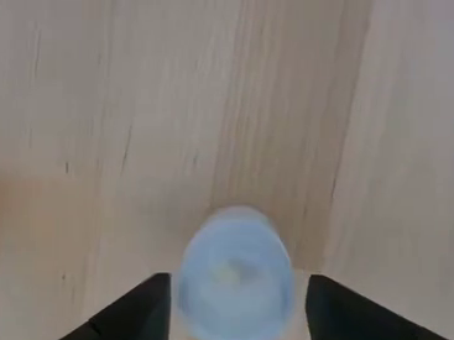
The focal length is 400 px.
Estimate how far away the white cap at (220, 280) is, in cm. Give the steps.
Actual size ≈ 3.0 cm
Edges: (178, 280), (292, 280)
Size in pixels = 292 − 178 = 114 px
Distance = focal length × actual size / size in pixels = 400 × 3.0 / 114 = 10.5 cm
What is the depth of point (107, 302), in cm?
17.2
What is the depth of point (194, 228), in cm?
16.3
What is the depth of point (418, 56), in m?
0.14
